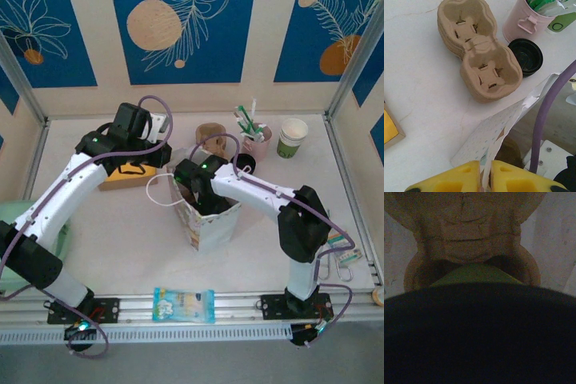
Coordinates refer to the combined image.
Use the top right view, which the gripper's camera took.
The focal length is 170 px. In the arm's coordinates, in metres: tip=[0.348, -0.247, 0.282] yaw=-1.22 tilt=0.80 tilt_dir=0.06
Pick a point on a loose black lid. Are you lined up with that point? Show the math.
Loose black lid: pixel (526, 54)
Going straight down, the gripper lands at: (485, 169)
Offset right in the picture ≈ 0.174 m
Offset up in the picture ≈ 0.247 m
Picture right, in the arm's axes = (cos(yaw), sin(yaw)) = (cos(-1.22), sin(-1.22)) = (0.344, -0.939)
Picture up, in the arm's axes = (-sin(yaw), cos(yaw)) = (0.939, 0.344)
Move = offset right · picture right + offset up · picture up = 0.174 · (0.344, -0.939) + 0.247 · (0.939, 0.344) = (0.292, -0.078) m
New position = tip + move = (0.348, -0.247) + (0.292, -0.078) = (0.640, -0.325) m
Length of the move = √(0.292² + (-0.078)²) = 0.302 m
Lined up (within 0.02 m)? 0.302 ≥ 0.02, so no
